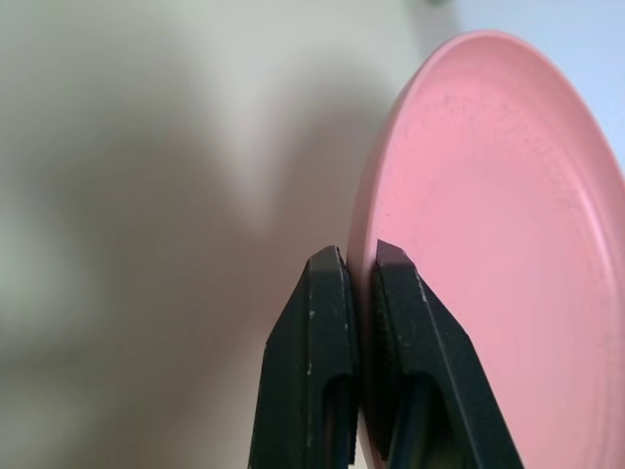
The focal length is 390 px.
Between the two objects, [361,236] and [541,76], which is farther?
[541,76]

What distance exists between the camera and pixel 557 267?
0.625 ft

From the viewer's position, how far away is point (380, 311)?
0.231ft

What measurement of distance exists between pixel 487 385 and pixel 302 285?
3.5cm

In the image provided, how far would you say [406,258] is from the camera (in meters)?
0.08

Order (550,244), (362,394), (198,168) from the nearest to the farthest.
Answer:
(362,394)
(198,168)
(550,244)

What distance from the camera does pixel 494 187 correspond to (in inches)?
6.63

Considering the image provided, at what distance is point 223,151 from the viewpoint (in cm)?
15.4

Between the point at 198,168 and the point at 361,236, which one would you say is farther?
the point at 198,168

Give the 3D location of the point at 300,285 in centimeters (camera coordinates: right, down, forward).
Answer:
(-0.1, 1.0, 7.5)

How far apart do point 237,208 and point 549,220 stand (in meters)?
0.15

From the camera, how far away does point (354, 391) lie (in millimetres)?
61

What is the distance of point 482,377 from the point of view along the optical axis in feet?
0.20

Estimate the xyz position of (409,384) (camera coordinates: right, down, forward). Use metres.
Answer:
(0.016, 0.023, 0.060)

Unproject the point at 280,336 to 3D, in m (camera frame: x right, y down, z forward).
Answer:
(-0.005, 0.017, 0.066)

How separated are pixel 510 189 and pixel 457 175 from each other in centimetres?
4.0

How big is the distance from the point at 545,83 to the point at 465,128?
0.04m

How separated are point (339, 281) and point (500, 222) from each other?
0.12m

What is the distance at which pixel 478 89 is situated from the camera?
152mm

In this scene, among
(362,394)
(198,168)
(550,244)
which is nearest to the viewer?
(362,394)

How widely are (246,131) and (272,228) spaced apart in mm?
43

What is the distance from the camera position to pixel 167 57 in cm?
14.2
